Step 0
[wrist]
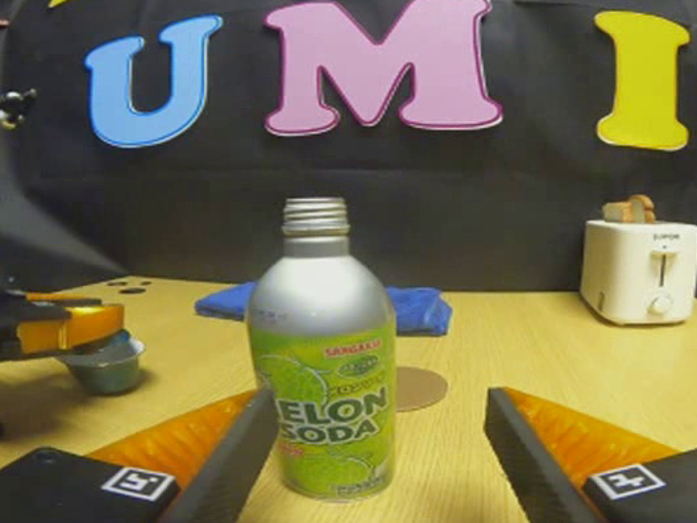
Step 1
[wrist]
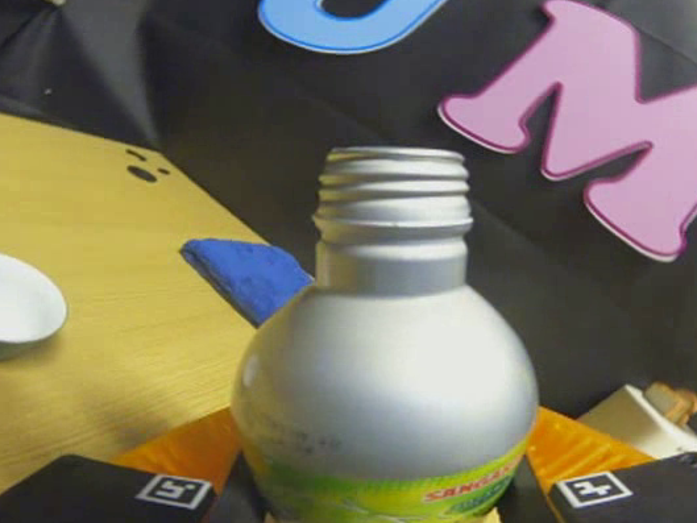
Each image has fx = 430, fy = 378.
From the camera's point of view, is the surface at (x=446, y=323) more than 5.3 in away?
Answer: No.
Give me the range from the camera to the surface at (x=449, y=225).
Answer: 3 in.
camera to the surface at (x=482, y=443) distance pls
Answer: 3 in.
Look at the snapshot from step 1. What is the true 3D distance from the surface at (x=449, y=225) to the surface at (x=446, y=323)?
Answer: 1 in.
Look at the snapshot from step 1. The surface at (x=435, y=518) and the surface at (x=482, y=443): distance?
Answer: 1 in.
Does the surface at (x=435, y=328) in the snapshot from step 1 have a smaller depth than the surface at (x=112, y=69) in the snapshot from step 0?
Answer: Yes.
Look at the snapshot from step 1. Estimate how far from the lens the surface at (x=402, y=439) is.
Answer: 3 in.
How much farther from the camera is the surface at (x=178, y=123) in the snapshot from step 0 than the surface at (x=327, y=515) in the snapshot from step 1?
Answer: 24 in.
